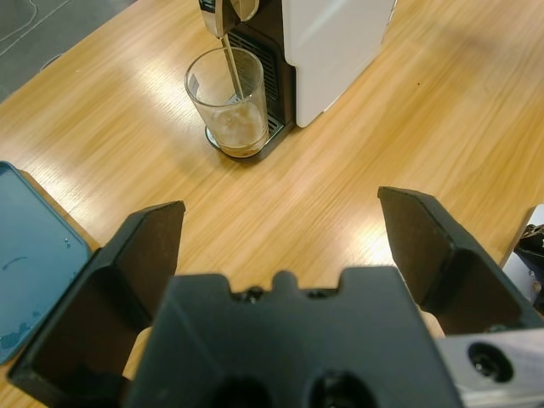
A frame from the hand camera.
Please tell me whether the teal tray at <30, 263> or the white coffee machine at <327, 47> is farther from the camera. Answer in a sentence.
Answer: As for the teal tray at <30, 263> and the white coffee machine at <327, 47>, the farther away is the teal tray.
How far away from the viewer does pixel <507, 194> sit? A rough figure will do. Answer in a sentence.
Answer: Pixel <507, 194> is at a depth of 292 millimeters.
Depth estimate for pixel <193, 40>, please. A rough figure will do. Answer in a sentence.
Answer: The camera is separated from pixel <193, 40> by 403 millimeters.
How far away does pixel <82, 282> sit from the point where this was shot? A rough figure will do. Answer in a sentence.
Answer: Pixel <82, 282> is at a depth of 67 millimeters.
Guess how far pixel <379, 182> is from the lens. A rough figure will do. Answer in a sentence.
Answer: Pixel <379, 182> lies at roughly 306 millimeters from the camera.
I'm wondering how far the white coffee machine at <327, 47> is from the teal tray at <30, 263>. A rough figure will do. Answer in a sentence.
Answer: The straight-line distance between the teal tray at <30, 263> and the white coffee machine at <327, 47> is 412 millimeters.
